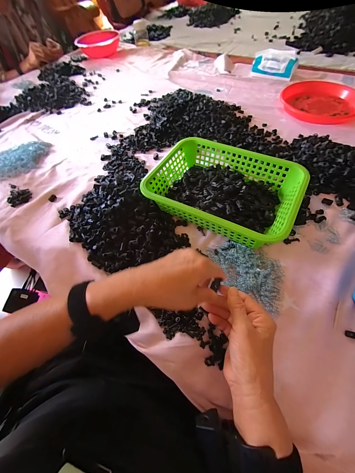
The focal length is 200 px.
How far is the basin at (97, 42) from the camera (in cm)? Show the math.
Opposite edges: (74, 43), (119, 39)
True size ~ 24.6 cm
Size in the image = sqrt((119 - 74)**2 + (43 - 39)**2) = 45 px
Depth = focal length * true size / size in the image = 200 * 24.6 / 45 = 109.3 cm
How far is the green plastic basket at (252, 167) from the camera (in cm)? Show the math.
Opposite edges: (146, 175), (292, 228)
True size ~ 34.5 cm
Size in the image = sqrt((292 - 146)**2 + (228 - 175)**2) = 155 px
Depth = focal length * true size / size in the image = 200 * 34.5 / 155 = 44.5 cm
